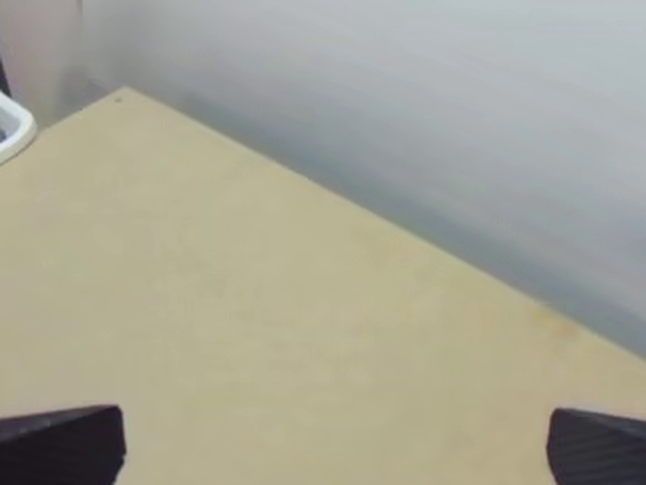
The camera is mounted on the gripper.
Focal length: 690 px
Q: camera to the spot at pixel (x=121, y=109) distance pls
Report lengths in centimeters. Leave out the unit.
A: 79.8
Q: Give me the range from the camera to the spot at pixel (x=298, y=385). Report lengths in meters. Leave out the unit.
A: 0.493
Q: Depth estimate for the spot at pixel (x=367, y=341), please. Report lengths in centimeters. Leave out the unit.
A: 52.2
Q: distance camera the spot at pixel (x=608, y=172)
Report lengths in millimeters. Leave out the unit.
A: 575
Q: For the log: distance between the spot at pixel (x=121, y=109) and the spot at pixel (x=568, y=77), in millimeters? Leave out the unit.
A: 513
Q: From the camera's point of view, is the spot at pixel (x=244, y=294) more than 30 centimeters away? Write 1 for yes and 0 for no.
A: 1
